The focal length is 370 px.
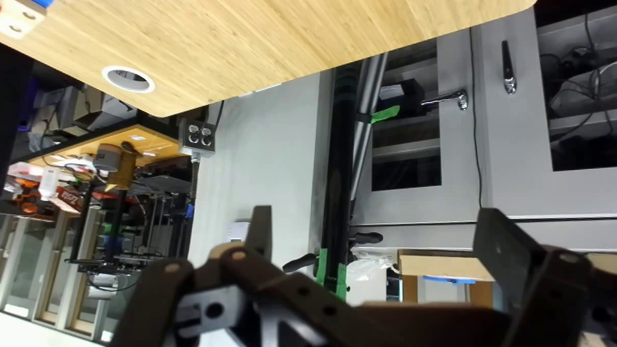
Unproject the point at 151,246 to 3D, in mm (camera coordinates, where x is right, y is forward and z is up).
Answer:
(-870, 2072, -407)

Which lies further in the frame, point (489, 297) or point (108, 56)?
point (489, 297)

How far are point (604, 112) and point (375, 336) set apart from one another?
1027 mm

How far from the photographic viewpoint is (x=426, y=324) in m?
0.089

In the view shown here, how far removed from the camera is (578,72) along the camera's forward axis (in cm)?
92.2

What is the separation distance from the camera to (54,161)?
174.3 cm

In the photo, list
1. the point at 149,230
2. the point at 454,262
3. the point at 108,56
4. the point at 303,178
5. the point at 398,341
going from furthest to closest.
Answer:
the point at 149,230
the point at 303,178
the point at 454,262
the point at 108,56
the point at 398,341

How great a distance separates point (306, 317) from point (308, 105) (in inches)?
40.90

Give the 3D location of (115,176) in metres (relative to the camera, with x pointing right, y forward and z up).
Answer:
(-0.778, 1.505, -0.013)

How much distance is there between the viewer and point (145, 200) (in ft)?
7.277

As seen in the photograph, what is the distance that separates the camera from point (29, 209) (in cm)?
223.6

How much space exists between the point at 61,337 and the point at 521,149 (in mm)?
5086

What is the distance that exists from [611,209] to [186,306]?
34.12 inches

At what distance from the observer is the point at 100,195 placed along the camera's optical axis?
213.0 cm

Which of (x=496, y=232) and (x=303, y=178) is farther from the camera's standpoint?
(x=303, y=178)

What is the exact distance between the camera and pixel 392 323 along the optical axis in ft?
0.290

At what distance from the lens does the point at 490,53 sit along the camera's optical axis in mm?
930

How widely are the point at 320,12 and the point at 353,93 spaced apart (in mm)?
426

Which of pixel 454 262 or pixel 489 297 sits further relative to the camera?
pixel 489 297

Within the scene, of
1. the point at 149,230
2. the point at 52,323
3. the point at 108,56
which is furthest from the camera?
the point at 52,323

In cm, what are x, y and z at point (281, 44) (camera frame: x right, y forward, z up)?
(-4.2, 58.2, 20.0)

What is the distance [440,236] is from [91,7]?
0.819 metres

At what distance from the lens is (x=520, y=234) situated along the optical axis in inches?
5.16
